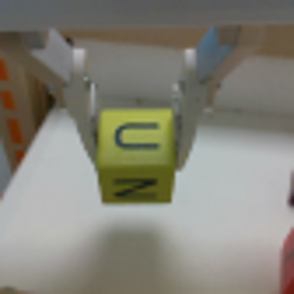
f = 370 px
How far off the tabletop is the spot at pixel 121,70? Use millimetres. About 30 millimeters.
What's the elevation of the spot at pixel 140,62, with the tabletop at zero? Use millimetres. About 39 millimeters.
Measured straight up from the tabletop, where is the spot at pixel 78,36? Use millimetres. About 70 millimeters.
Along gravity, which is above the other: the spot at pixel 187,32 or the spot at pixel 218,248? The spot at pixel 187,32.
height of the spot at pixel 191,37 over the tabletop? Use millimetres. About 78 millimeters.
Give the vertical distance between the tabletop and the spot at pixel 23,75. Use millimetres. About 31 millimeters.
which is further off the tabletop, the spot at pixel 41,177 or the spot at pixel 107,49 The spot at pixel 107,49.
